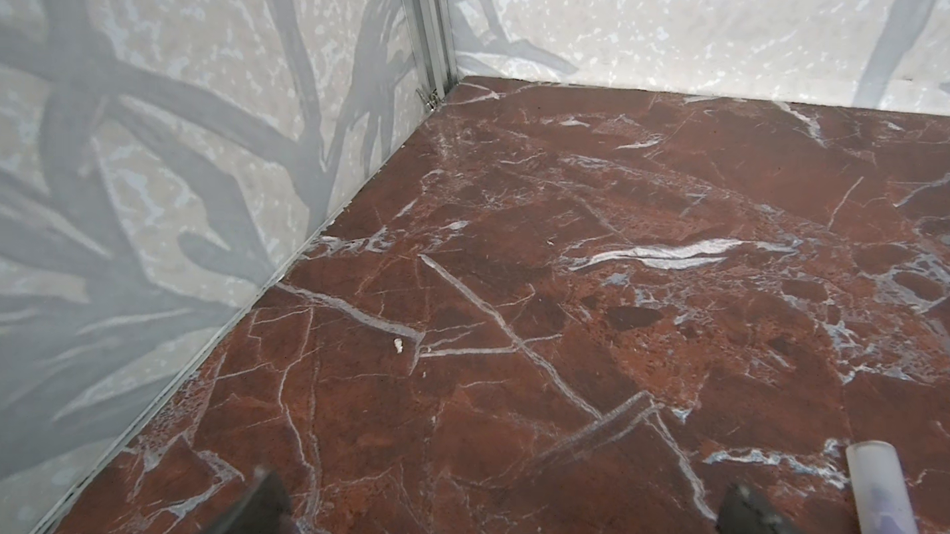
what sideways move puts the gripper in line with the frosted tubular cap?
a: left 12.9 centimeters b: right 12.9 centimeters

b

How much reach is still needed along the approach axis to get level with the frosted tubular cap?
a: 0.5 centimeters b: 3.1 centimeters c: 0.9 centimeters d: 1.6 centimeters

b

